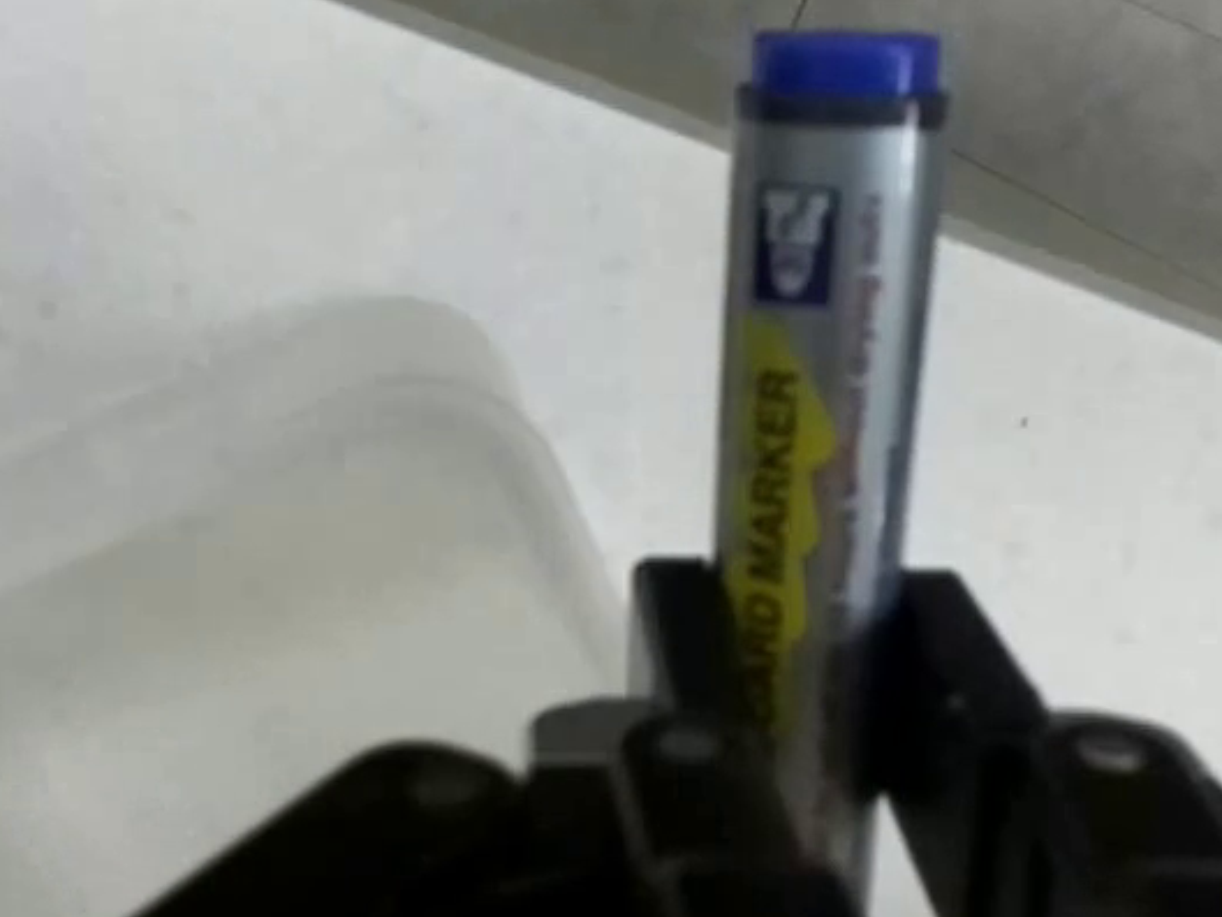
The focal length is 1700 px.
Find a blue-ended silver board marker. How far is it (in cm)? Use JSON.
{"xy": [836, 147], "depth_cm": 14.5}
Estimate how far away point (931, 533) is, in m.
0.29
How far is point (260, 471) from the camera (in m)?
0.28
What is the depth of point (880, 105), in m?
0.14
